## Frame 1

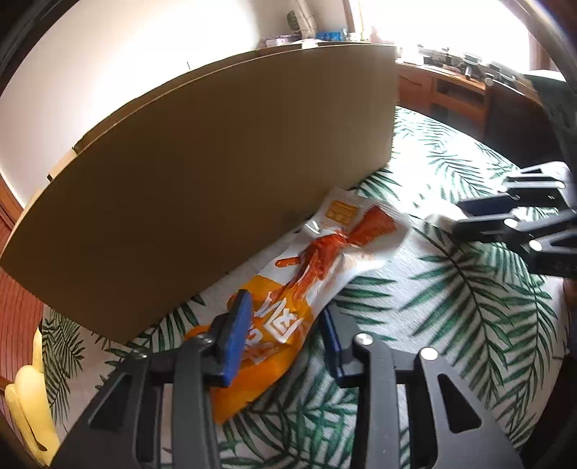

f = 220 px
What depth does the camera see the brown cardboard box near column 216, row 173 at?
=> about 10.4 cm
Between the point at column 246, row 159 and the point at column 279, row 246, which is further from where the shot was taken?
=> the point at column 279, row 246
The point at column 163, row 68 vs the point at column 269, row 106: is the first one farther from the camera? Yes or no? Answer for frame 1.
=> yes
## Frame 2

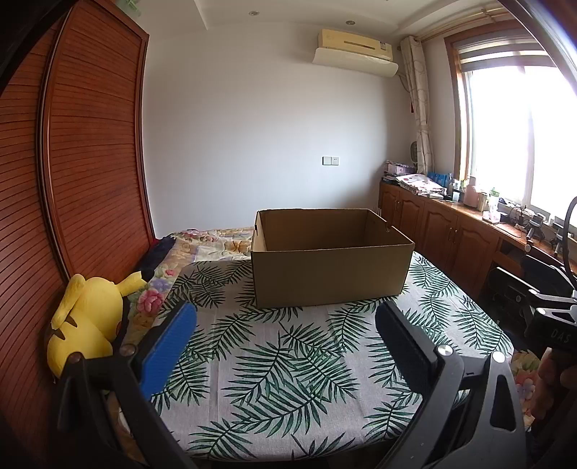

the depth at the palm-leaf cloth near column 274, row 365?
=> about 28.3 cm
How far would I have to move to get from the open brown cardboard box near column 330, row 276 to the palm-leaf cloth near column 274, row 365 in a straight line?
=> about 17.7 cm
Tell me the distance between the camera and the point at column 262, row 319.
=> about 37.3 cm
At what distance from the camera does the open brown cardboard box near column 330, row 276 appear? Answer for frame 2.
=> about 37.8 cm
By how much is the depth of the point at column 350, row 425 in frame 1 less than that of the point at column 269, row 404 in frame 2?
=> 13.2 cm
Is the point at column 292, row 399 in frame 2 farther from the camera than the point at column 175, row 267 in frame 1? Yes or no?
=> yes
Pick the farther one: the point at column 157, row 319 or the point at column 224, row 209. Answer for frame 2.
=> the point at column 224, row 209
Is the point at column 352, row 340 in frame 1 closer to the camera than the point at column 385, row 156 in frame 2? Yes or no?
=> yes
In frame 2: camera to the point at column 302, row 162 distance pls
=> about 207.4 cm
